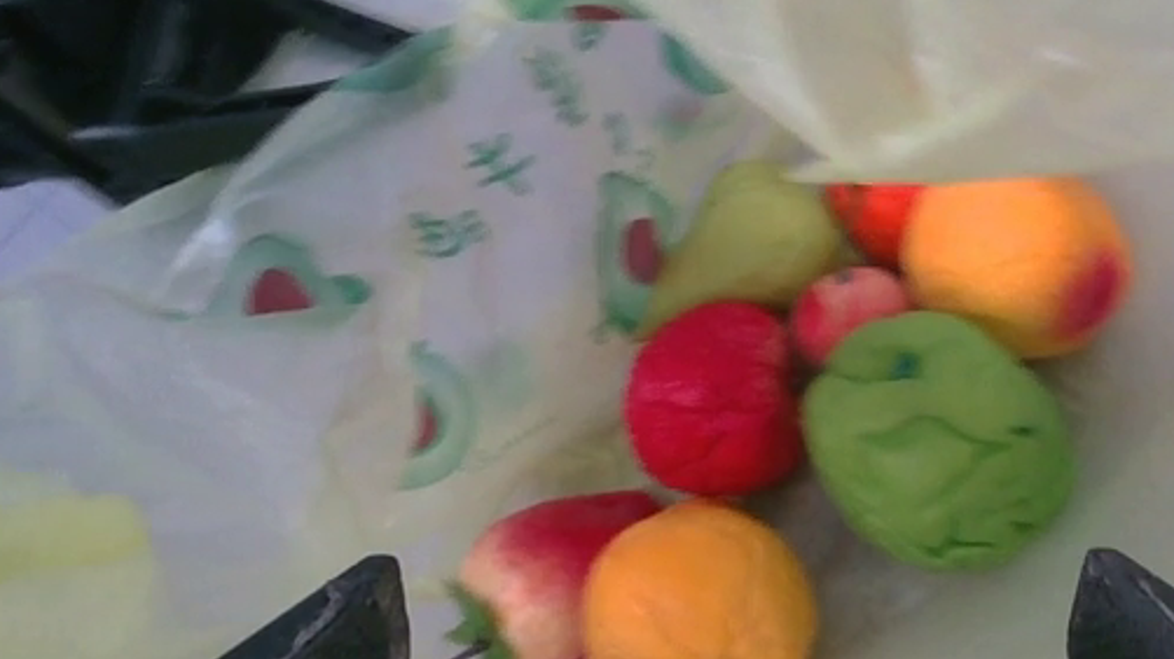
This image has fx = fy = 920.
### distance from camera to the pear near x=749, y=241?
Approximately 0.327 m

### the green apple near x=938, y=440 how wide
Approximately 0.077 m

### If you measured from the camera, would the red fruit near x=714, y=398 or the green apple near x=938, y=440 be closer?
The green apple

### If you measured straight from the strawberry near x=534, y=576 to the pear near x=749, y=241 with a ruler, what would you get?
Approximately 0.133 m

